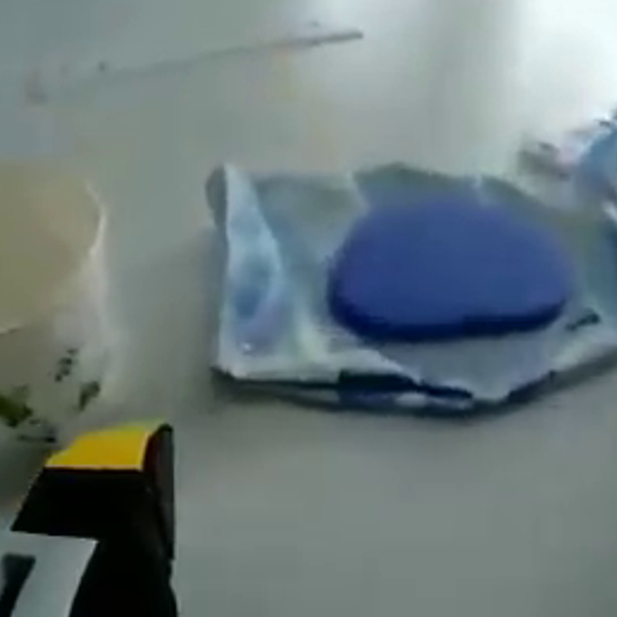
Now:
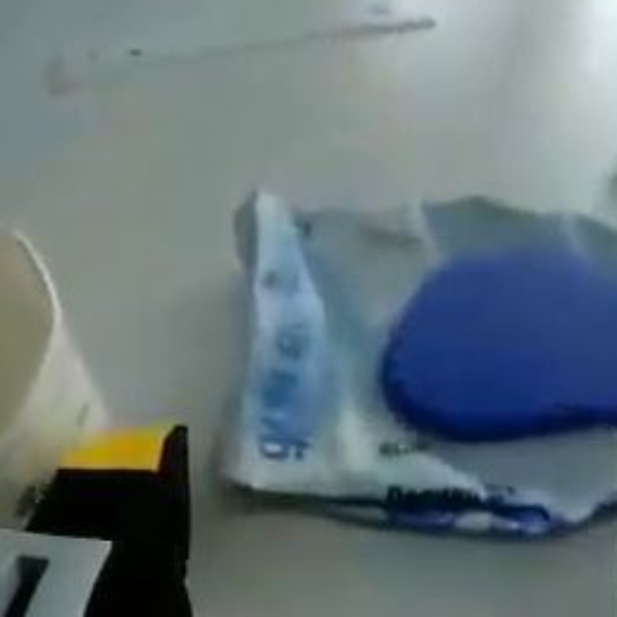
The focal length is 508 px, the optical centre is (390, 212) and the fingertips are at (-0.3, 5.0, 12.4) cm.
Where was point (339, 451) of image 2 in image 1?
[299, 348]
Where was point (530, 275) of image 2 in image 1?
[445, 219]
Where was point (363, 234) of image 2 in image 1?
[308, 193]
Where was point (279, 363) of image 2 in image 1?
[248, 284]
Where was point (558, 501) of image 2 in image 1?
[479, 386]
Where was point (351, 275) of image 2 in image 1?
[300, 223]
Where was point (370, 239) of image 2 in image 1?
[314, 197]
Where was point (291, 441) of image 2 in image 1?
[260, 342]
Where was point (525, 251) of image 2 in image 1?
[440, 202]
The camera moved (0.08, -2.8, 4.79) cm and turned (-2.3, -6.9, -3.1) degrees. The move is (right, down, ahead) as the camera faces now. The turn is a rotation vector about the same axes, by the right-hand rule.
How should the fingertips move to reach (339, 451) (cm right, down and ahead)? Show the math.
Same point in image 1: (299, 348)
Lens distortion: too large to triangulate
Depth ≈ 13.5 cm
Right of the camera ≈ -1.5 cm
Down from the camera ≈ 6.9 cm
Offset = (right, down, depth) − fingertips = (-1.5, 6.9, 13.5) − (-0.3, 5.0, 12.4) = (-1.2, 1.9, 1.1) cm
Would the fingertips close on that exact spot? no
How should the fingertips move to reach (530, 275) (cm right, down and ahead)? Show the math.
Same point in image 1: (445, 219)
Lens distortion: small
Corrected for the turn = (445, 219) rotated by (2.3, 6.9, 3.1) degrees = (508, 203)
Parallax in y = 203 − 275 = -72 px
Pixels from centre = 203 − 212 = -9 px
Depth = (focal length × move down − pixels from centre × move ahead) / parallax = (508 × (-2.8) − (-9) × 4.79) / (-72) = (-1422.4 − (-43.11)) / (-72) = -1379.29 / (-72) = 19.2 cm
Right of the camera = (x − centre x) × depth / focal length = (530 − 390) × 19.2 / 508 = 5.3 cm
Down from the camera = (y − centre y) × depth / focal length = (275 − 212) × 19.2 / 508 = 2.4 cm
Offset = (right, down, depth) − fingertips = (5.3, 2.4, 19.2) − (-0.3, 5.0, 12.4) = (5.6, -2.6, 6.8) cm
Would the fingertips close on that exact spot? no
